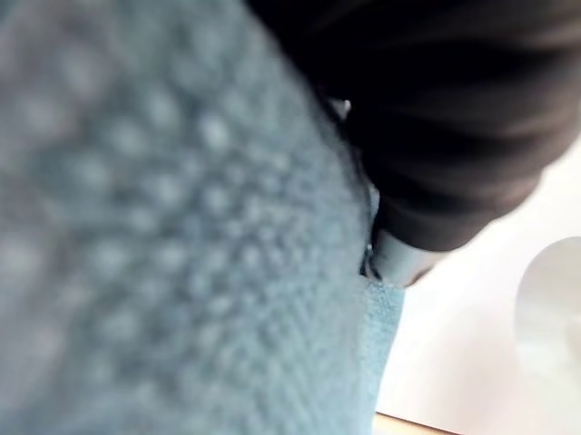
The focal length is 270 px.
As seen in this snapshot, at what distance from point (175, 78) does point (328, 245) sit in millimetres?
48

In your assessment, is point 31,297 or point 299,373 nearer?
point 31,297

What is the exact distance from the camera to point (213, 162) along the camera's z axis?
46mm

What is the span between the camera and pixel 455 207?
0.066 m

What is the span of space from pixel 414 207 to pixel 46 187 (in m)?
0.070

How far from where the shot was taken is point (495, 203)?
66 mm

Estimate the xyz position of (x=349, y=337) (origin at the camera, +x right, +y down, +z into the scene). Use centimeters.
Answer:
(1.5, 3.3, 8.2)

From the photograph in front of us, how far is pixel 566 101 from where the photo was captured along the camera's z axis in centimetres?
4.8

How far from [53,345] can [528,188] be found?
0.094 m

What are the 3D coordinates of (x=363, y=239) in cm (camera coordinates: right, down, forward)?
(2.1, 0.4, 8.6)

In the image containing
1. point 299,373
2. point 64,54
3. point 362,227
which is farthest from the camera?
point 362,227

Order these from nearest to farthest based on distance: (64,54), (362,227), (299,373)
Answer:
(64,54), (299,373), (362,227)

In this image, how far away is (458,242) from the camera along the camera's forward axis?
8.0 cm

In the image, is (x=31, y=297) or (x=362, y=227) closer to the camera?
(x=31, y=297)

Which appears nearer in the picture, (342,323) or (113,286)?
(113,286)

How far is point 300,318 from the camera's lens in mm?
63

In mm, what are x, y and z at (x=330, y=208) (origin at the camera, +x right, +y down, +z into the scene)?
(8, -4, 69)

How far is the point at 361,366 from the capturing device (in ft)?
0.291

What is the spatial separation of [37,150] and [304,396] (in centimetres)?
6.7

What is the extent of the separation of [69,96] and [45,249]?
1.9 cm

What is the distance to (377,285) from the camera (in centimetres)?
10.4

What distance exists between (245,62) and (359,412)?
0.101 metres

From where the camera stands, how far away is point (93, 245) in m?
0.038
